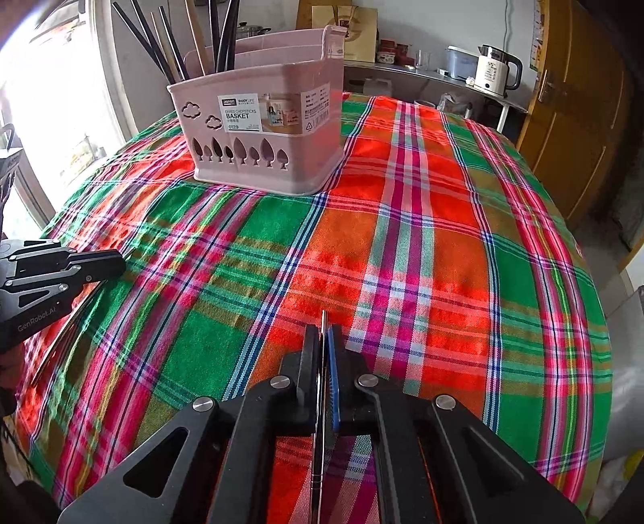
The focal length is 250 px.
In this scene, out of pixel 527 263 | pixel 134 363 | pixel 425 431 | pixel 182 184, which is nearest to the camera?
pixel 425 431

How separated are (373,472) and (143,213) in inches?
10.77

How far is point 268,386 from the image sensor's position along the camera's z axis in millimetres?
73

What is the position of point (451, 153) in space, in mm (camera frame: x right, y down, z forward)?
(165, -147, 255)

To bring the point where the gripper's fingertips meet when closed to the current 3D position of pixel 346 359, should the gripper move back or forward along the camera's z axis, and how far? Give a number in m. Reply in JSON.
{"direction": "back", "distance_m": 0.038}

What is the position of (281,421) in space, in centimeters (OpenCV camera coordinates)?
(-1.2, 4.5, 6.4)

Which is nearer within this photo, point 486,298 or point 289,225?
point 486,298

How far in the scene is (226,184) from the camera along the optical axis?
21.7cm

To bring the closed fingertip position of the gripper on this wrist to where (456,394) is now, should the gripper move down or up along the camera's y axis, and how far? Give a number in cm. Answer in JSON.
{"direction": "down", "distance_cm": 2.8}

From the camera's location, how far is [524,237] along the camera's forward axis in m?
0.165

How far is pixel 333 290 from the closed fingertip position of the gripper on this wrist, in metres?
0.029

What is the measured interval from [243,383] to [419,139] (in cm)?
33.2

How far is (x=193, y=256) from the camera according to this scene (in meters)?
0.161

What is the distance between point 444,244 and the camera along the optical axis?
159mm

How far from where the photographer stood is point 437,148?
26.3cm

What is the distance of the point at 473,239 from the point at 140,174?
0.374m

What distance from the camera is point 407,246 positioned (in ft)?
0.523

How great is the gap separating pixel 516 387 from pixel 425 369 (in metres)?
0.065

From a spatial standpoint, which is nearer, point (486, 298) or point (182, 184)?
point (486, 298)

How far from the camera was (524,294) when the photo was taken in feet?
0.437

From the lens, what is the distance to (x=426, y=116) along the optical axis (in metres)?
0.346

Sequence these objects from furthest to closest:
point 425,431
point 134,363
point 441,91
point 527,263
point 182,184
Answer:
point 441,91, point 182,184, point 527,263, point 134,363, point 425,431

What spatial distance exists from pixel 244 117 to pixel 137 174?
0.210 meters

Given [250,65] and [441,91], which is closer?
[250,65]

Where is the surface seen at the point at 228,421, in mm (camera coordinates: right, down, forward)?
(-28, 46, 62)

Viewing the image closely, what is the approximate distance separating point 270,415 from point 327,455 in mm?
54

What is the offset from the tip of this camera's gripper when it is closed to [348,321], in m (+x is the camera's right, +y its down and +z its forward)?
(0.014, -0.009, 0.002)
